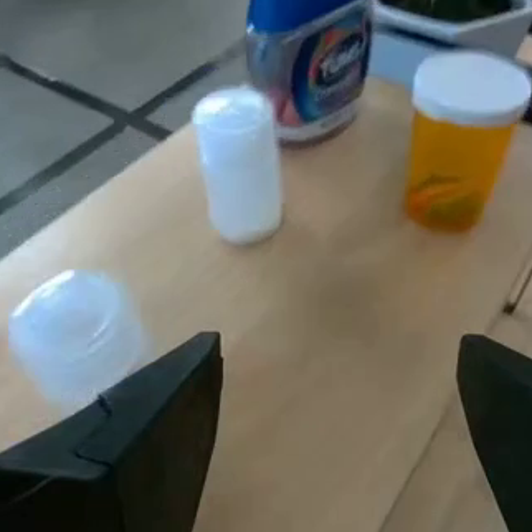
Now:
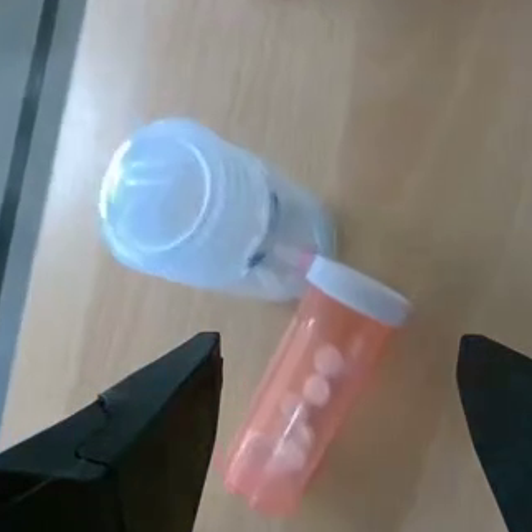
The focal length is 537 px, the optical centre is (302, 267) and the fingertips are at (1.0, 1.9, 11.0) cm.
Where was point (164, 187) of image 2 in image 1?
[74, 314]
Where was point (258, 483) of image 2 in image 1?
out of view
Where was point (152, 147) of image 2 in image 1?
[85, 287]
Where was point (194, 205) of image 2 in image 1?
[86, 334]
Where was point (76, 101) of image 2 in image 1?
[52, 233]
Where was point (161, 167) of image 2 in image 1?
[81, 302]
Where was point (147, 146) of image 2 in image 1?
[82, 284]
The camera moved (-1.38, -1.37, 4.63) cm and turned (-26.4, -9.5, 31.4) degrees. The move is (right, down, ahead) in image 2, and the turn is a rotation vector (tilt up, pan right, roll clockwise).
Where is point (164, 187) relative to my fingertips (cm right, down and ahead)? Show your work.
Match in image 1: (74, 314)
Lens distortion: small
Corrected for the turn = (74, 314) rotated by (26.4, 9.5, -31.4) degrees = (156, 163)
Parallax in y = 163 - 187 = -24 px
Pixels from centre = 163 - 267 = -104 px
Depth = (focal length * move down - pixels from centre * move ahead) / parallax = (537 * (-1.37) - (-104) * 4.63) / (-24) = (-735.69 - (-481.52)) / (-24) = -254.17 / (-24) = 10.6 cm
Right of the camera = (x - centre x) * depth / focal length = (164 - 302) * 10.6 / 537 = -2.7 cm
Down from the camera = (y - centre y) * depth / focal length = (187 - 267) * 10.6 / 537 = -1.6 cm
From the fingertips = (right, down, depth) - fingertips = (-2.7, -1.6, 10.6) - (1.0, 1.9, 11.0) = (-3.7, -3.5, -0.4) cm
If I closed now, would that point be between the fingertips? no
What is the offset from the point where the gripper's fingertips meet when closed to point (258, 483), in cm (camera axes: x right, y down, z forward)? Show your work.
Match in image 1: out of view, so can't triangulate
Depth by eye ≈ 13.6 cm
Right of the camera = (x - centre x) * depth / focal length = (258 - 302) * 13.6 / 537 = -1.1 cm
Down from the camera = (y - centre y) * depth / focal length = (483 - 267) * 13.6 / 537 = 5.5 cm
From the fingertips = (right, down, depth) - fingertips = (-1.1, 5.5, 13.6) - (1.0, 1.9, 11.0) = (-2.1, 3.6, 2.6) cm
If I closed now, would that point be between the fingertips? no
